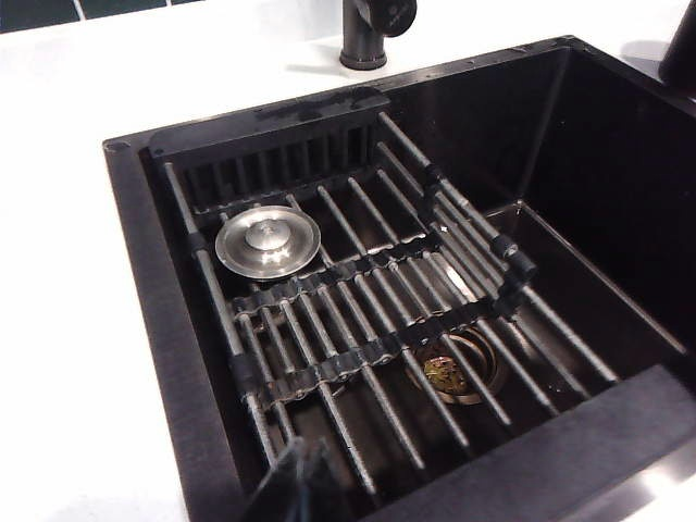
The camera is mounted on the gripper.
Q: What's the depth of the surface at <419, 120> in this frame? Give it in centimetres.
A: The surface at <419, 120> sits about 50.8 cm away.
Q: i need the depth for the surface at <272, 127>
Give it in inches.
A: I'd say 16.5 in.
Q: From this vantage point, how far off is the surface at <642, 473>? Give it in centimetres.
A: 22.0 cm.
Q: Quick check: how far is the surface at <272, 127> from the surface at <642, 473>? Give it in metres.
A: They're about 0.349 m apart.
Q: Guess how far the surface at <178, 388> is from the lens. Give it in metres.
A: Close to 0.253 m.
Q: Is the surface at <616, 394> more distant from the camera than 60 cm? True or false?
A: false
